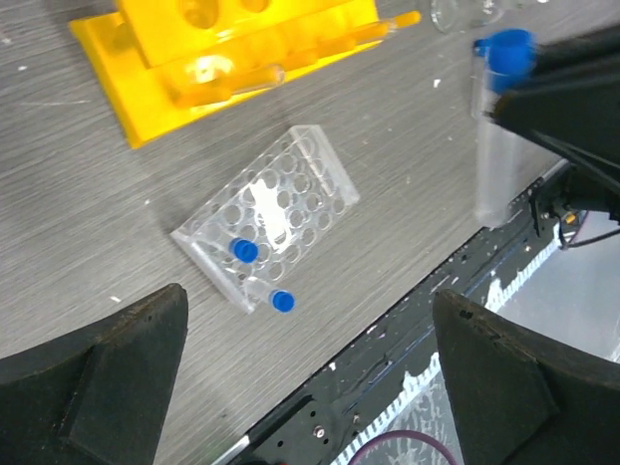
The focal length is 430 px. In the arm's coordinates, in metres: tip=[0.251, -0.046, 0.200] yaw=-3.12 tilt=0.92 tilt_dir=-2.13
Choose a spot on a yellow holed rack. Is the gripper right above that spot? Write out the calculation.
Yellow holed rack: pixel (196, 70)
Where the gripper would land: (155, 234)
Gap right in the image ~ 0.026 m
Gap up in the image ~ 0.110 m
Image right, in the arm's axes = (cos(yaw), sin(yaw)) = (cos(-3.12), sin(-3.12)) = (-1.000, -0.022)
Image up, in the arm's axes = (-sin(yaw), cos(yaw)) = (0.022, -1.000)
Move = gap right * image right + gap up * image up = 0.026 * (-1.000, -0.022) + 0.110 * (0.022, -1.000) = (-0.024, -0.111) m
Target = tip + move = (0.251, -0.046) + (-0.024, -0.111) = (0.227, -0.157) m
Distance to move = sqrt((-0.024)**2 + (-0.111)**2) = 0.114 m
Lined up (within 0.02 m)? 0.114 >= 0.02, so no
